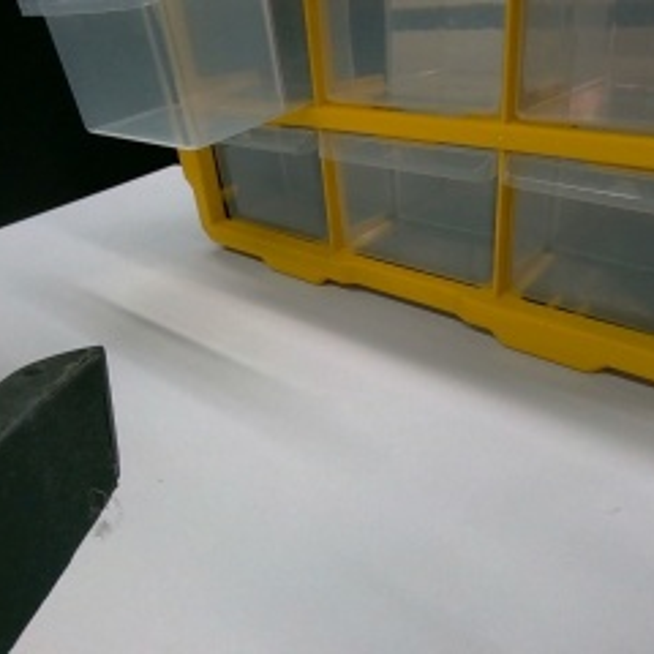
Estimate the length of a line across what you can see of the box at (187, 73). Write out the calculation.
True size ≈ 13.9 cm
Edge pixels: (66, 73), (309, 73)
Apparent size = 309 − 66 = 243 px
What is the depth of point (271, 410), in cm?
30.3
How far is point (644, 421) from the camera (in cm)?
27.1
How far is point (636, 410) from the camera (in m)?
0.277
